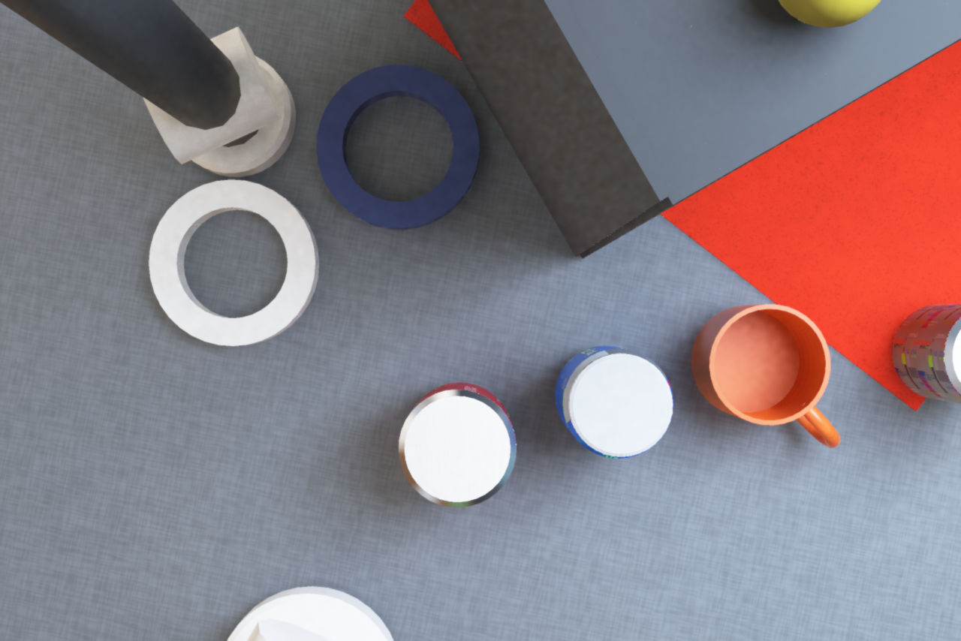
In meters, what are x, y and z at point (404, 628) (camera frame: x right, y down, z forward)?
(-0.053, 0.216, 1.016)

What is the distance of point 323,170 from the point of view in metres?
0.99

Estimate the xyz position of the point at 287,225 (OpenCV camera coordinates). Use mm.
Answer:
(-132, -65, 992)

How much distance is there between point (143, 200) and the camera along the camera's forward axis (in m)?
1.02

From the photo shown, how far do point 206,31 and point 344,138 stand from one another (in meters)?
0.13

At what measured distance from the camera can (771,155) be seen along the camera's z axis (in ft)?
3.32

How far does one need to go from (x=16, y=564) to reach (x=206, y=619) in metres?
0.14

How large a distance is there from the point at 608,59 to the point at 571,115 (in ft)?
0.33

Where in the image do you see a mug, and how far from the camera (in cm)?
(765, 367), 101.2 cm

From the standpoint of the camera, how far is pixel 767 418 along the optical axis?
0.95 metres

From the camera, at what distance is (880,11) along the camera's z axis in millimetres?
537

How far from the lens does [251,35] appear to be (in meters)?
1.02

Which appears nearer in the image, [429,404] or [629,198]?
[629,198]

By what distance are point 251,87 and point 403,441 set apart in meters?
0.24

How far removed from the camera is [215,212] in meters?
1.01

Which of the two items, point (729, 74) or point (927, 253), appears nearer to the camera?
point (729, 74)

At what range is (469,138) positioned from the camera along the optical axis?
991 millimetres

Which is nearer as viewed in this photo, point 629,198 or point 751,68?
point 751,68
